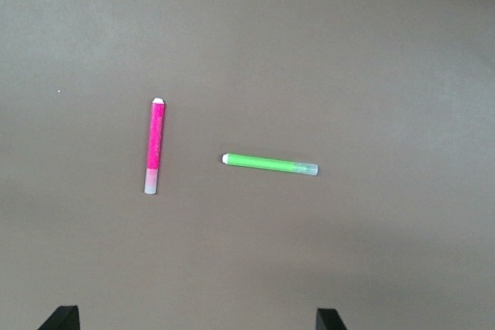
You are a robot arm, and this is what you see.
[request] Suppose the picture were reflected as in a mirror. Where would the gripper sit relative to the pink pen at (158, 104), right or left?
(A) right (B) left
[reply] (B) left
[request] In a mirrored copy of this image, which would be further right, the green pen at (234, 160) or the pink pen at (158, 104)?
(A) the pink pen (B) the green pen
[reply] (A) the pink pen
